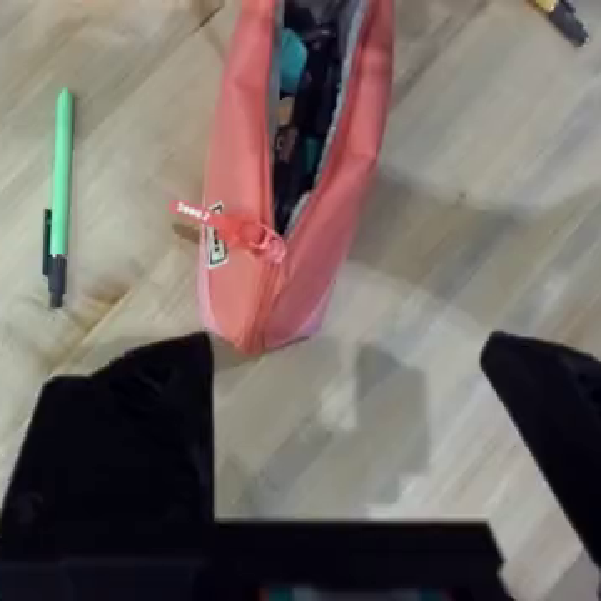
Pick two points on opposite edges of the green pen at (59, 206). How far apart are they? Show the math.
True size ≈ 14.5 cm
Opposite edges: (53, 307), (67, 89)
Size in pixels = √((67 − 53)² + (307 − 89)²) = 218 px
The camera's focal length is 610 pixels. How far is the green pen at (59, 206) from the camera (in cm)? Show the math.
Depth = focal length × true size / size in pixels = 610 × 14.5 / 218 = 40.6 cm
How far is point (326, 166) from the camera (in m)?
0.325
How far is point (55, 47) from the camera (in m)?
0.411
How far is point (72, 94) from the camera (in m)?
0.407
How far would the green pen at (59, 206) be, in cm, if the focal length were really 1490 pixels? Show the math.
Depth = focal length × true size / size in pixels = 1490 × 14.5 / 218 = 99.1 cm
